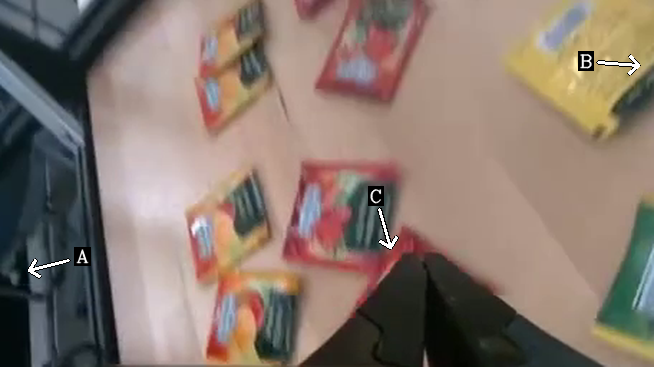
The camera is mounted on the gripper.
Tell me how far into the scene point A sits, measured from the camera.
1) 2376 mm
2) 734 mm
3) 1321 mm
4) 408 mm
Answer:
1
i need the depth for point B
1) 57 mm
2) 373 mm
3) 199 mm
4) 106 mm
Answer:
3
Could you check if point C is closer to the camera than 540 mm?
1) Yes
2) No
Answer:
1
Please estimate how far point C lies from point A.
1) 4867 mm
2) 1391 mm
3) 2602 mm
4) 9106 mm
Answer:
3
